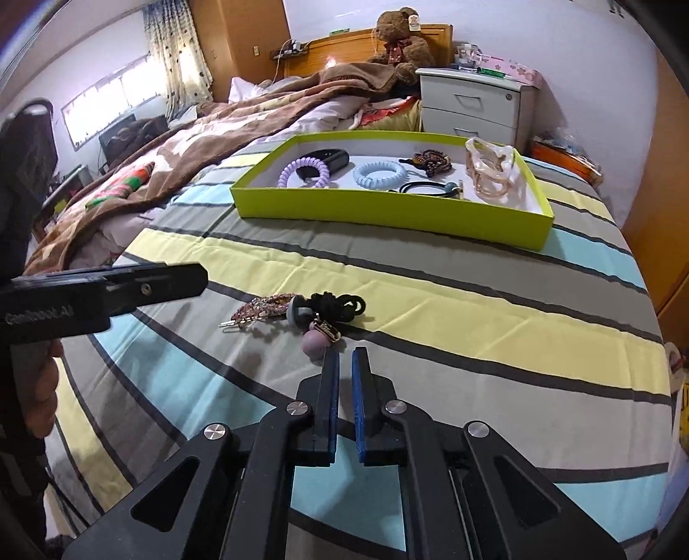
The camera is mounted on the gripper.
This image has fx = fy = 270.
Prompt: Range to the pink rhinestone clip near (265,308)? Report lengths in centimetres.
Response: 15.7 centimetres

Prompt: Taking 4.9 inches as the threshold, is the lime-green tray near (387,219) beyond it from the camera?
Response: yes

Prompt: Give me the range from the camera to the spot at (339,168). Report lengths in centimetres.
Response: 27.2 centimetres

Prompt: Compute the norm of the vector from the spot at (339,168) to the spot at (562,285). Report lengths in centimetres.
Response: 24.4 centimetres

